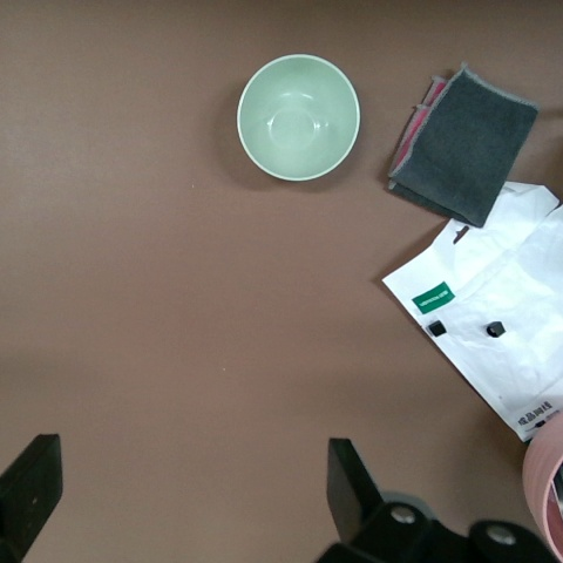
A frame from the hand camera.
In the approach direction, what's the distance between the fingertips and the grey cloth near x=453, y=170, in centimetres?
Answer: About 33.7 centimetres.
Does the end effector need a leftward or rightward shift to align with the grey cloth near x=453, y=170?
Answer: Should be right.
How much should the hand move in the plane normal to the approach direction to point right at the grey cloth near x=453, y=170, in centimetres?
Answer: Move 25.6 centimetres to the right and 14.3 centimetres up.
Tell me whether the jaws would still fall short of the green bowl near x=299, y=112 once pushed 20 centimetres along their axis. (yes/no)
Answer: Yes.
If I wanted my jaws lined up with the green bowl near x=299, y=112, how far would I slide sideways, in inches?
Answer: Around 3.6 inches to the right.
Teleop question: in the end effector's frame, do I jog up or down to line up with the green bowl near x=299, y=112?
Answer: Go up.
